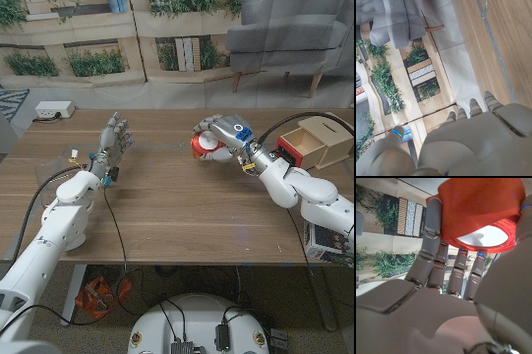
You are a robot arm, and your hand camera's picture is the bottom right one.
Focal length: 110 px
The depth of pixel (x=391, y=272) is 55.3 cm.
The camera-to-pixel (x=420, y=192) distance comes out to 46.0 cm.
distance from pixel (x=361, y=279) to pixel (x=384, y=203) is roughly 27.8 cm
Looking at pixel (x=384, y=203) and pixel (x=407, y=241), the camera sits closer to pixel (x=384, y=203).
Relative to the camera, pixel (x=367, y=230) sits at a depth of 43.4 cm.
